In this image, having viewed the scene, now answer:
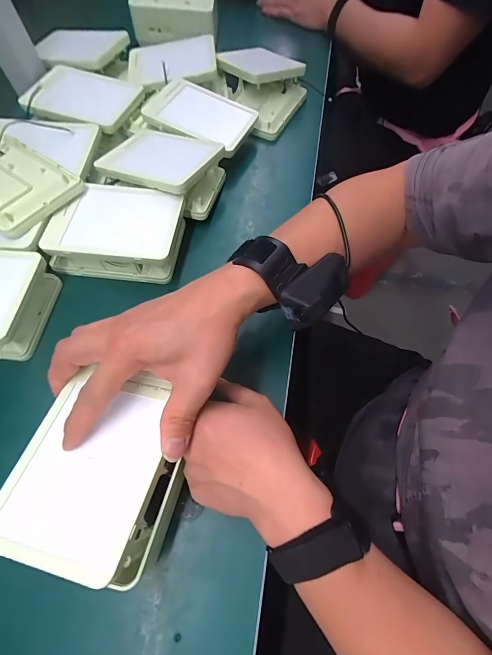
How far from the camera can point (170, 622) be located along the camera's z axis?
0.25 m

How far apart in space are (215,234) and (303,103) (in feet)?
0.97

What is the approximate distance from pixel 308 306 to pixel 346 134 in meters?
0.64

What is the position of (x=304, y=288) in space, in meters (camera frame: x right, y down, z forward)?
(0.044, -0.028, 0.231)

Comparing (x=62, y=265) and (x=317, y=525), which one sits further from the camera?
(x=62, y=265)

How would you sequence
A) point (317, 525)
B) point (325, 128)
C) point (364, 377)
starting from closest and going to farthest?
point (317, 525) → point (364, 377) → point (325, 128)

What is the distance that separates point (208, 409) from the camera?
24.9 cm

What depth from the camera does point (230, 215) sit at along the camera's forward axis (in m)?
0.46

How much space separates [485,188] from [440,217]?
3.7cm

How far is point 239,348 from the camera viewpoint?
1.237ft

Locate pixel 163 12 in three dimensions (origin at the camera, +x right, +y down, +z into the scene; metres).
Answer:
(-0.129, -0.515, 0.563)

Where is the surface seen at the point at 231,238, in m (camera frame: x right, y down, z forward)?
(-0.015, -0.115, 0.431)

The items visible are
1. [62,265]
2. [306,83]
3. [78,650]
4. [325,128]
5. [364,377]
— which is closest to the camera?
[78,650]

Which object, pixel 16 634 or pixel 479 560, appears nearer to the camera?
pixel 479 560

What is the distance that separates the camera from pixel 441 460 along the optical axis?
252 millimetres

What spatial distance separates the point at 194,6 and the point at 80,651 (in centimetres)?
84.1

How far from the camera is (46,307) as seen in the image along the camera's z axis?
0.37m

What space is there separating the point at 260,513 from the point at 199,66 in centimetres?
63.1

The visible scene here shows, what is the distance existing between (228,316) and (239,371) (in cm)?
16.1

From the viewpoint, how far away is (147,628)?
0.25 meters

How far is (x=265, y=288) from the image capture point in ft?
0.81

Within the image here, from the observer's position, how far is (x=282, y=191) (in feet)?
1.53

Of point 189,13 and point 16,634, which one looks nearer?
point 16,634
